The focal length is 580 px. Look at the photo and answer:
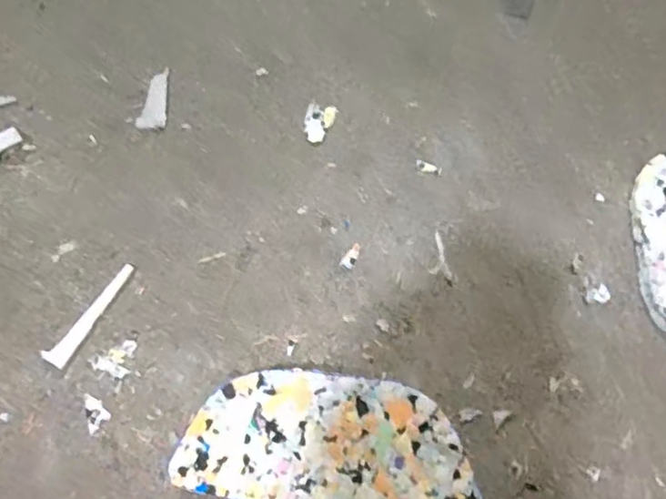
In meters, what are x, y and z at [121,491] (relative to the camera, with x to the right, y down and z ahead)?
(-0.203, 0.232, 0.561)

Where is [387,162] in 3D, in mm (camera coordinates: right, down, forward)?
(68, -109, 731)

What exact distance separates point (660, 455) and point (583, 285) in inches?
7.42

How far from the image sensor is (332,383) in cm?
55.0

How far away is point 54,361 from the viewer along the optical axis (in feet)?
1.987

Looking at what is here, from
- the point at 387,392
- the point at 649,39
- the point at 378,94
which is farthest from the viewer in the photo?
the point at 649,39

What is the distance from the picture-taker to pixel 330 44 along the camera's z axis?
2.648 ft

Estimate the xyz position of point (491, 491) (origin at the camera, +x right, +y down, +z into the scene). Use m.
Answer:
(0.155, 0.236, 0.570)

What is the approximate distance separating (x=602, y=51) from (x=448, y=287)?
1.461 ft

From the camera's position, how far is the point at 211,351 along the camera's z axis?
2.043ft

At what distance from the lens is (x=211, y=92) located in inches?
30.43

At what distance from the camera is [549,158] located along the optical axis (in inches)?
28.98

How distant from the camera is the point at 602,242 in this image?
0.690 meters

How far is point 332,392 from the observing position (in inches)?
21.52

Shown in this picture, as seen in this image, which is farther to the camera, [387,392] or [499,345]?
[499,345]

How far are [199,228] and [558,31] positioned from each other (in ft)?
1.892

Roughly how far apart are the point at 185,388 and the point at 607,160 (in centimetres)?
57.9

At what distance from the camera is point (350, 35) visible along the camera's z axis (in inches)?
32.01

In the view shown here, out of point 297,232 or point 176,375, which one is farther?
point 297,232

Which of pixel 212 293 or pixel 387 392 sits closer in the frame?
pixel 387 392

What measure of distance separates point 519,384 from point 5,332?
549mm

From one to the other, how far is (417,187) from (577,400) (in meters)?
0.298

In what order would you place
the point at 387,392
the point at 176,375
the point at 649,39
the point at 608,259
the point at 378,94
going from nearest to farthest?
the point at 387,392 → the point at 176,375 → the point at 608,259 → the point at 378,94 → the point at 649,39
